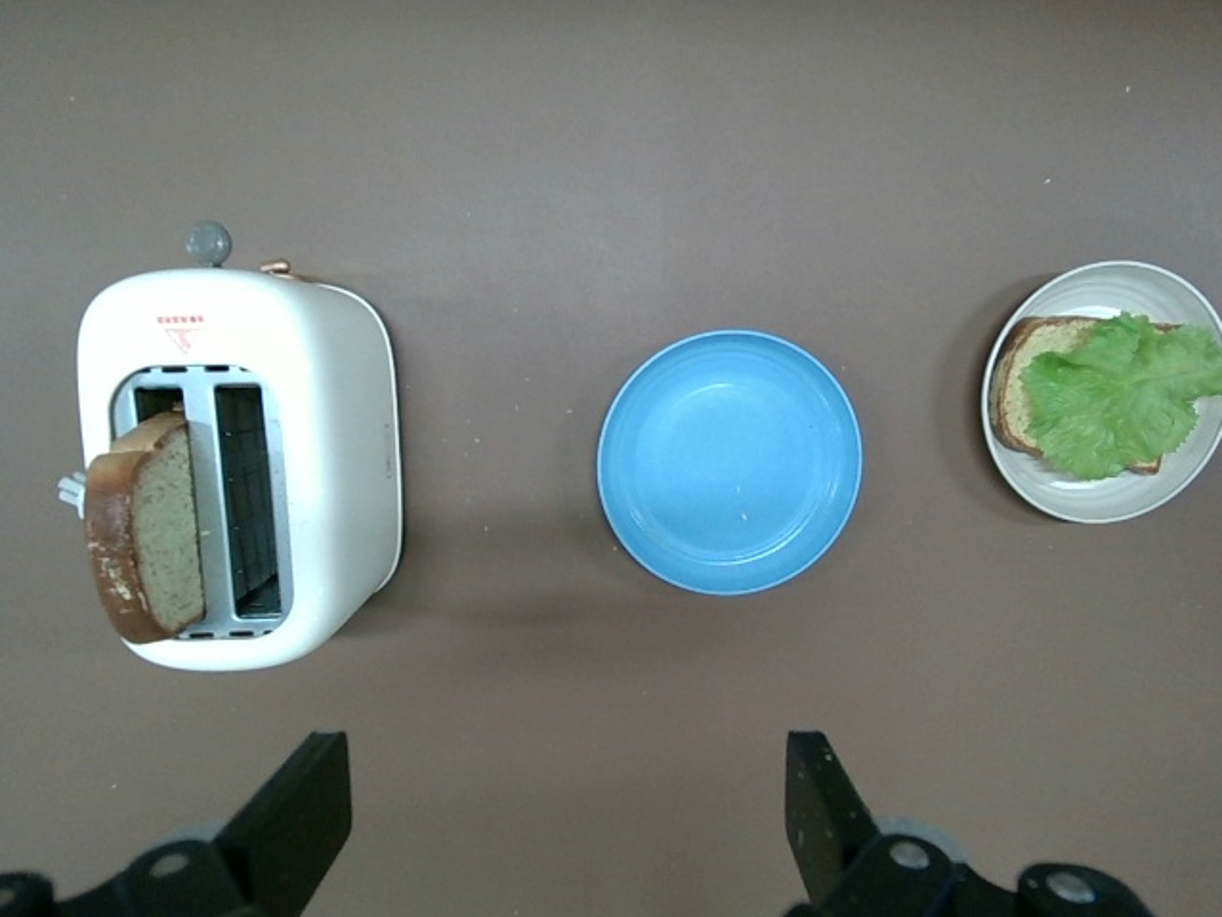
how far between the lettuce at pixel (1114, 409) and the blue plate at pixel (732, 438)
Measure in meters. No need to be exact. 0.28 m
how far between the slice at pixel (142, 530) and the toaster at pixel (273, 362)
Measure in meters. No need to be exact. 0.10 m
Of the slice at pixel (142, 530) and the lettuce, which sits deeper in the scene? The lettuce
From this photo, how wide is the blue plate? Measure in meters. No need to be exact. 0.20 m
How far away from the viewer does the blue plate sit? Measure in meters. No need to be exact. 0.56 m
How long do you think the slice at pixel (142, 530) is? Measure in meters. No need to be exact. 0.10 m
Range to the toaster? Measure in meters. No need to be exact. 0.39 m
